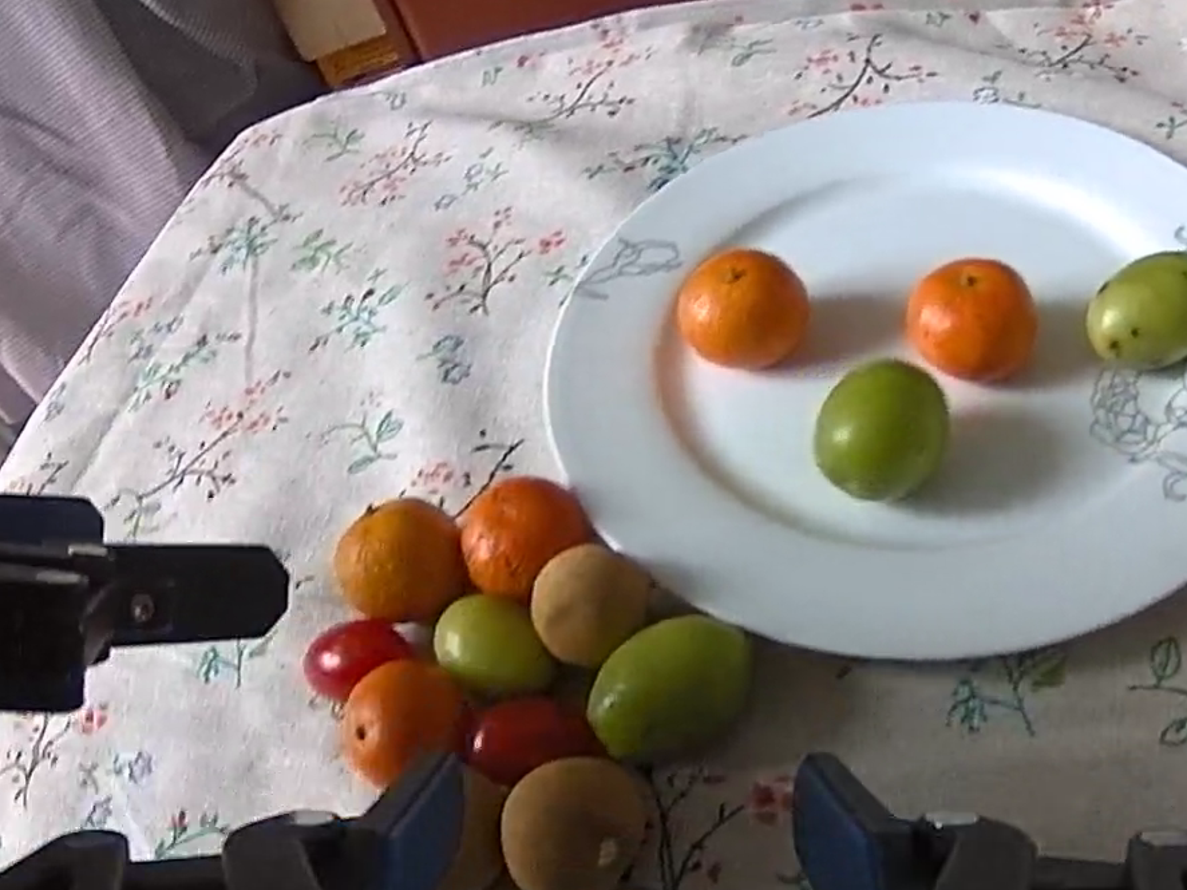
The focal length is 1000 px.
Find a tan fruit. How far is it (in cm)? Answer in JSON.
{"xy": [588, 596], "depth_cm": 21.0}
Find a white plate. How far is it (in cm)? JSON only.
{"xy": [1087, 493], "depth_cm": 20.9}
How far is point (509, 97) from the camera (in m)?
0.412
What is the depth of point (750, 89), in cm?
35.1
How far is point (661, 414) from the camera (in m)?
0.258
